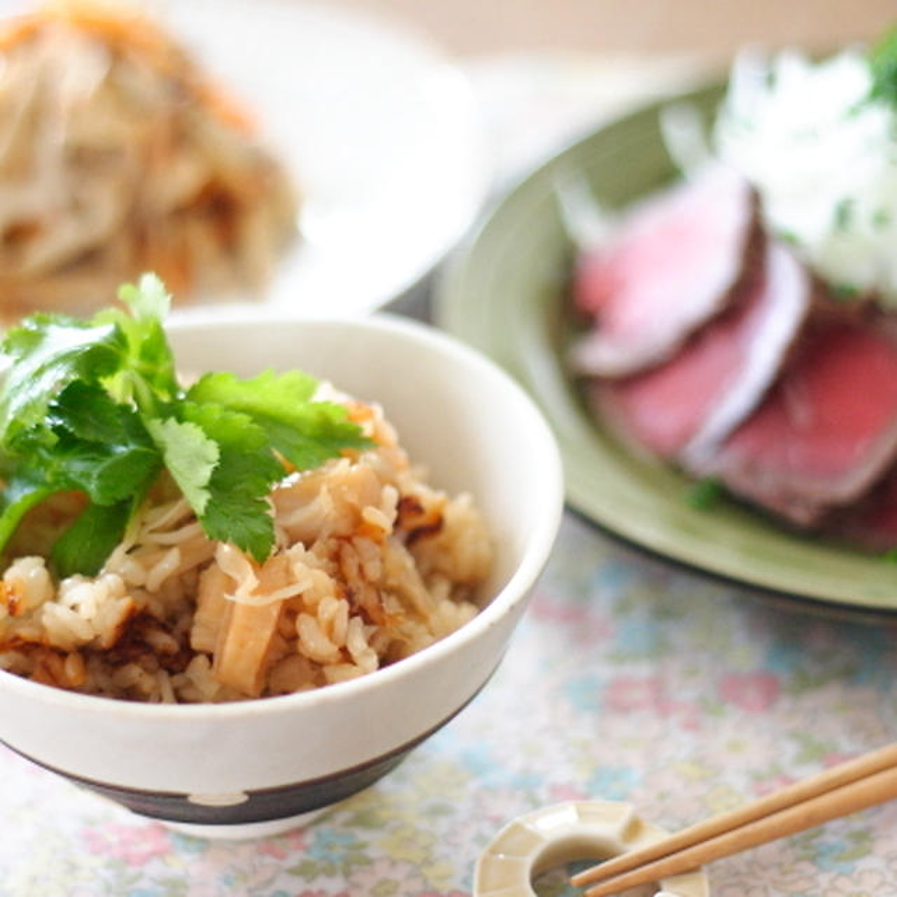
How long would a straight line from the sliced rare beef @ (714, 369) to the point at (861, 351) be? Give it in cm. They're about 3.6 centimetres apart.
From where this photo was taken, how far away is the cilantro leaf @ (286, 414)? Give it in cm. Roughly 34.3 centimetres.
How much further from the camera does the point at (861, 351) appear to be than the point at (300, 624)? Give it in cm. The point at (861, 351) is 13.7 centimetres farther back.
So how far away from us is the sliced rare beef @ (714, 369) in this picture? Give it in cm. 47.9 centimetres from the camera.
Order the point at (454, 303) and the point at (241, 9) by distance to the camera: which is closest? I'd say the point at (454, 303).
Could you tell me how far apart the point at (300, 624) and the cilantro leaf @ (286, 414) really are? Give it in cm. I get 3.8 centimetres.
